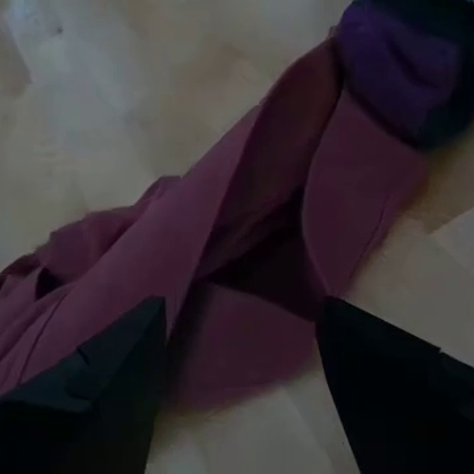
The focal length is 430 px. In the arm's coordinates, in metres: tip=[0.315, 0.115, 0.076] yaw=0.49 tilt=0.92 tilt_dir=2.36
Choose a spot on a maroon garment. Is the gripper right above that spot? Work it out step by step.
Maroon garment: at (244, 238)
Where the gripper would land: (289, 368)
Offset right in the image ~ -0.009 m
Offset up in the image ~ 0.045 m
Image right, in the arm's axes = (cos(yaw), sin(yaw)) = (cos(0.49), sin(0.49)) = (0.882, 0.471)
Image up, in the arm's axes = (-sin(yaw), cos(yaw)) = (-0.471, 0.882)
Move = offset right * image right + offset up * image up = -0.009 * (0.882, 0.471) + 0.045 * (-0.471, 0.882) = (-0.029, 0.035) m
New position = tip + move = (0.315, 0.115) + (-0.029, 0.035) = (0.286, 0.150) m
Distance to move = sqrt((-0.029)**2 + 0.035**2) = 0.045 m
Lined up (within 0.02 m)? 0.045 >= 0.02, so no
